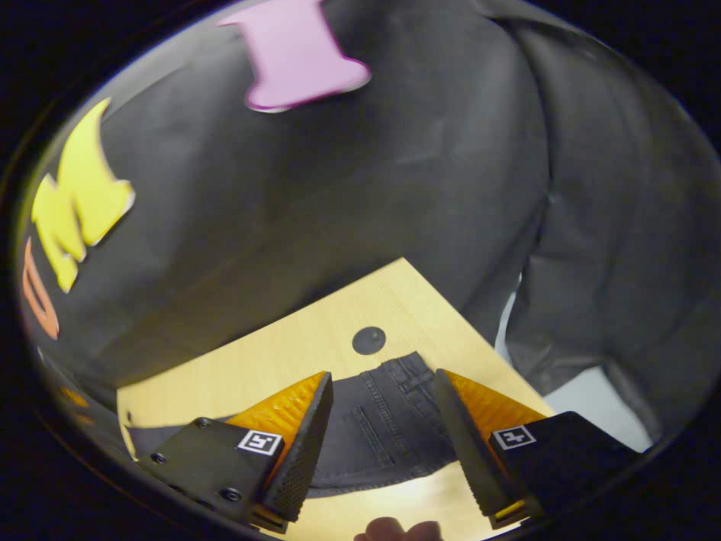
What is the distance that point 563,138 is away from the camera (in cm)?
34.6

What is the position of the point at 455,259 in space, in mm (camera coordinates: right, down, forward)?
(201, -26, 493)

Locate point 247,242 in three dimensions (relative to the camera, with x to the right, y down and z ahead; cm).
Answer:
(-16.3, -4.6, 32.7)

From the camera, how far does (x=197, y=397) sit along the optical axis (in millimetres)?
346

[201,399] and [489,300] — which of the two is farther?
[489,300]

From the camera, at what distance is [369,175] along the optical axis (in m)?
0.337

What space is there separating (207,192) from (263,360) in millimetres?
320

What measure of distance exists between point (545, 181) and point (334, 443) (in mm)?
732

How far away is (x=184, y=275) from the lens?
0.310 metres

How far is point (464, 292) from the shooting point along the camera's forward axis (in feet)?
1.812

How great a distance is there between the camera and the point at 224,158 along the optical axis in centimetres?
25.0

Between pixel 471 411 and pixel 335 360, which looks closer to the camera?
pixel 471 411

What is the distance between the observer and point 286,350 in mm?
390

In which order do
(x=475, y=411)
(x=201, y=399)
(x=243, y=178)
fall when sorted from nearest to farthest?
(x=475, y=411), (x=243, y=178), (x=201, y=399)

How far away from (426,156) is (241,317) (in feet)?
1.464

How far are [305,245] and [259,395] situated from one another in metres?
0.287

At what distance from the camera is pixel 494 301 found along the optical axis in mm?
729

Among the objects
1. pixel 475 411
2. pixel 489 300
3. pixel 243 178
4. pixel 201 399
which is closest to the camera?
pixel 475 411

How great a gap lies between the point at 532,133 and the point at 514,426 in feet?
2.002

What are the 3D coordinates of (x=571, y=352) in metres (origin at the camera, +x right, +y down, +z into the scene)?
(0.856, 0.379, 0.677)

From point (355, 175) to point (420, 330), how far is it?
27.4 centimetres

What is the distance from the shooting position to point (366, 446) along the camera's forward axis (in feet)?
0.714
